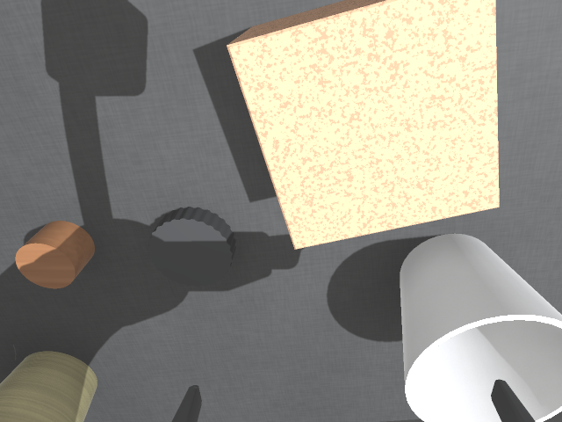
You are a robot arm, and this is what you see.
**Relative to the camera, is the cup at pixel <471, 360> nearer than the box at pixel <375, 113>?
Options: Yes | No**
No

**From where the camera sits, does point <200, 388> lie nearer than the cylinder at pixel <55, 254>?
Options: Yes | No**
No

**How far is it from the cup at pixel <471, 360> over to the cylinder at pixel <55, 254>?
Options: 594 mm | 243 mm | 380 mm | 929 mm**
243 mm

